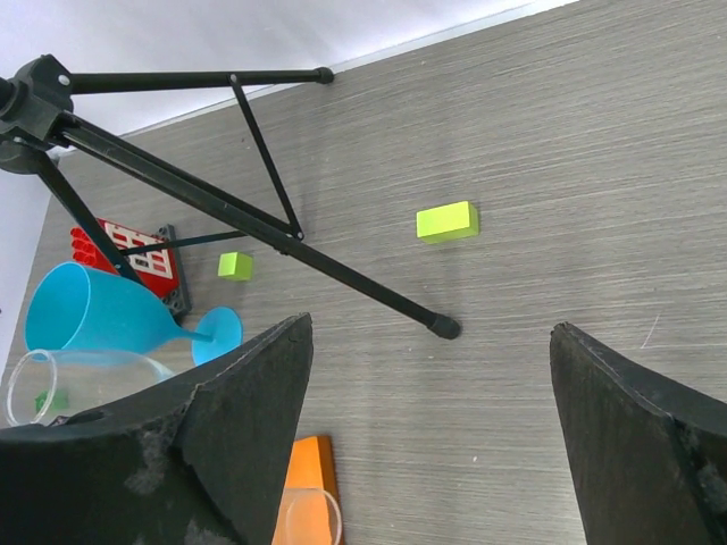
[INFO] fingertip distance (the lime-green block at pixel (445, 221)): 29 cm.
